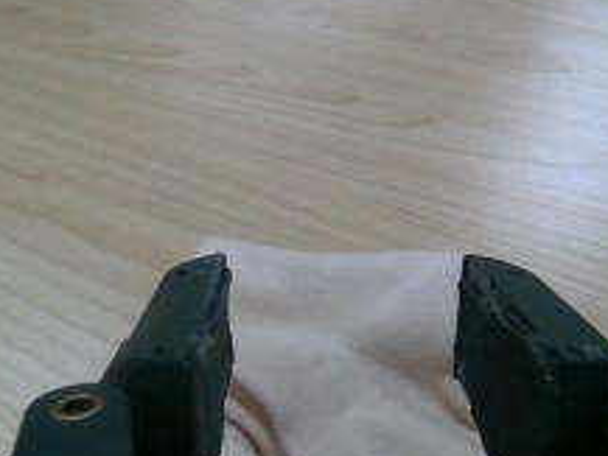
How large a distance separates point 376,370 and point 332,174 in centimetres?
9.1

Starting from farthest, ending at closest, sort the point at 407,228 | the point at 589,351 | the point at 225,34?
the point at 225,34
the point at 407,228
the point at 589,351

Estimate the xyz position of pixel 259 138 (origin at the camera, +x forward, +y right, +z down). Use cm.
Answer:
(24.1, -1.8, -3.5)

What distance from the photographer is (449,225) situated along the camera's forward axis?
8.28 inches

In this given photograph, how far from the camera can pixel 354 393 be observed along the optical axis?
0.151 metres

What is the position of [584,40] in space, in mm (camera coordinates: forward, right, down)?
(294, 132, -88)

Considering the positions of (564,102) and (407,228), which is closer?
(407,228)

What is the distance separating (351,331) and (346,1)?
21.1 centimetres

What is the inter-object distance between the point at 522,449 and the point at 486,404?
0.040 ft

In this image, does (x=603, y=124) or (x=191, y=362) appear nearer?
(x=191, y=362)

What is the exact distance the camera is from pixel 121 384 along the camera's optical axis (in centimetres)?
7.1

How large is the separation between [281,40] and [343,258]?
0.499 feet

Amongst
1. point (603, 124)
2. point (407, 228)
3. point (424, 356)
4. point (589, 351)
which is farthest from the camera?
point (603, 124)

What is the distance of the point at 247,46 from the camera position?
0.286 m

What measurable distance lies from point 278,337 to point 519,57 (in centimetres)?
19.5

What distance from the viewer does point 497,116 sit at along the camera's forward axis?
252mm

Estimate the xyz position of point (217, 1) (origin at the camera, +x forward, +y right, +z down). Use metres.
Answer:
(0.314, -0.044, -0.114)

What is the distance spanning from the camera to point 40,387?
16.5 cm

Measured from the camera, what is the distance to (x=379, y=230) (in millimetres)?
208

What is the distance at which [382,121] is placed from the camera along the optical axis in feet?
0.816

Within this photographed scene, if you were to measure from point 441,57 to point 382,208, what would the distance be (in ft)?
0.338

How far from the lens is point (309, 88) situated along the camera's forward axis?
264 millimetres
